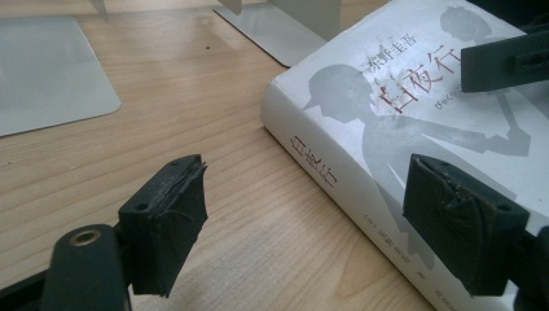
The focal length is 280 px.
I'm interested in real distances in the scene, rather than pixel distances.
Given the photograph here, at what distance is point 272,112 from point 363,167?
7.0 cm

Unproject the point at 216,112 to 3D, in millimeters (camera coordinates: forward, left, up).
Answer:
(206, 42, 32)

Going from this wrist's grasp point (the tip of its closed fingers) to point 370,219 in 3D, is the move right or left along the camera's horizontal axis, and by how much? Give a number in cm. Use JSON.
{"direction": "right", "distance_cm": 4.2}

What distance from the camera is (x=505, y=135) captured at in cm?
15.1

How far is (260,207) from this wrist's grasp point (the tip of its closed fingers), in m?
0.06

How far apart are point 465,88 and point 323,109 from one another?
79 mm

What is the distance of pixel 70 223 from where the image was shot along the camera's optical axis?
5.23 inches

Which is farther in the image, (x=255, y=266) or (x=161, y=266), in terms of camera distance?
(x=255, y=266)

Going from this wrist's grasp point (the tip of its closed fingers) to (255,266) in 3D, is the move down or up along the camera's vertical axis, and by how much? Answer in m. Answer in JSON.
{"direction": "down", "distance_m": 0.047}

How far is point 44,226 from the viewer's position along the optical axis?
0.424 feet

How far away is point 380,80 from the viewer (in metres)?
0.17

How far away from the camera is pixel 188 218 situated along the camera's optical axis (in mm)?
85

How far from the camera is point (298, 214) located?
0.17 meters

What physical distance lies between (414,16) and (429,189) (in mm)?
160

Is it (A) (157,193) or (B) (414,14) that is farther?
(B) (414,14)

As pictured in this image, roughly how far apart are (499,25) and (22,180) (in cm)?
29.4

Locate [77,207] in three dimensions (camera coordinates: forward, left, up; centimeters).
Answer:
(13.8, 9.8, -2.6)

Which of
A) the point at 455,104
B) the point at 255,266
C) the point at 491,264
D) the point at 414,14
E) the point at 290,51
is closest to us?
the point at 491,264

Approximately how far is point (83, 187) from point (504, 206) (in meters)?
0.17

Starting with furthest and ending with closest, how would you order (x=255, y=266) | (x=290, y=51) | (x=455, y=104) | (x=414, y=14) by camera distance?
1. (x=290, y=51)
2. (x=414, y=14)
3. (x=455, y=104)
4. (x=255, y=266)

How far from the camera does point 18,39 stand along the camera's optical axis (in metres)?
0.21

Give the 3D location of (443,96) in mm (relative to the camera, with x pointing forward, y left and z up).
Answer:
(164, -99, 35)

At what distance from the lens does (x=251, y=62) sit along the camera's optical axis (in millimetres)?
260

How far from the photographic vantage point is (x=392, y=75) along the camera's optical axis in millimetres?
171

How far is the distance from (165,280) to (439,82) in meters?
0.18

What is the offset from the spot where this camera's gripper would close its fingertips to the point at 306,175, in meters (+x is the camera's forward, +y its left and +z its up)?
(0.072, -0.011, -0.006)

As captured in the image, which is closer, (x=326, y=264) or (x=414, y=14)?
(x=326, y=264)
